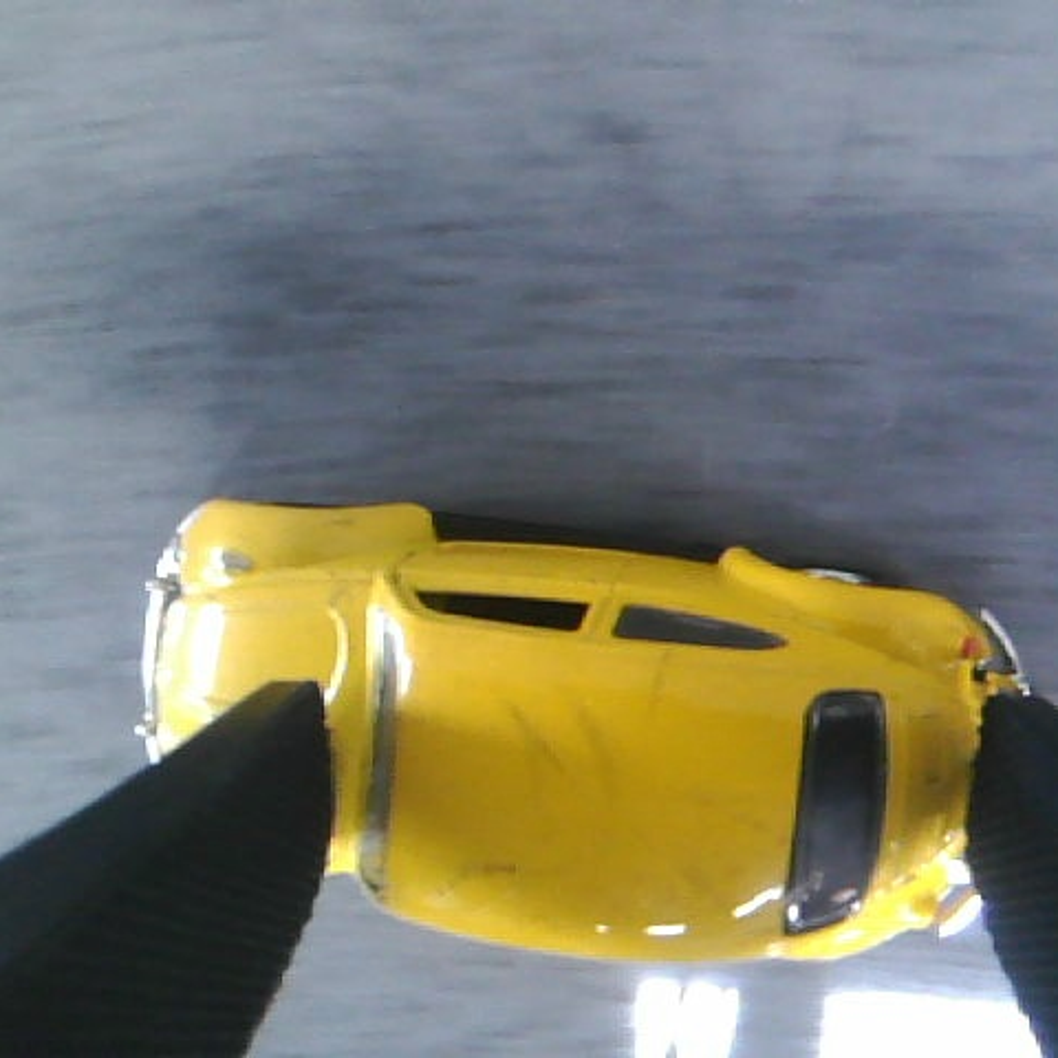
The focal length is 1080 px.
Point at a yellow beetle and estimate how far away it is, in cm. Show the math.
Location: (629, 754)
Edges: (146, 682), (965, 793)
Size in the image = sqrt((965 - 146)^2 + (793 - 682)^2) = 826 px
Real size: about 9.1 cm
Depth = focal length * real size / size in the image = 1080 * 9.1 / 826 = 11.9 cm
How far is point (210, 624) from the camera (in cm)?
11.8
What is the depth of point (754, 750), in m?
0.110
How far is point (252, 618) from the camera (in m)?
0.118
